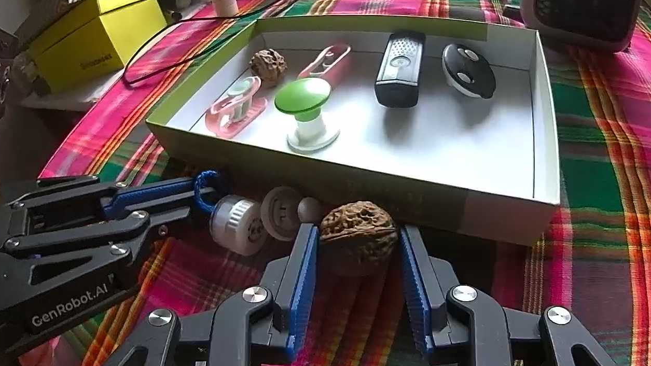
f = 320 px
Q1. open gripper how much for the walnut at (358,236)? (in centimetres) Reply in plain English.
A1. Edge to edge, the walnut at (358,236) spans 2.8 cm.

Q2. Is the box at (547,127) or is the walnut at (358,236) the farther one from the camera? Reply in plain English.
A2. When the box at (547,127) and the walnut at (358,236) are compared by camera distance, the farther is the box.

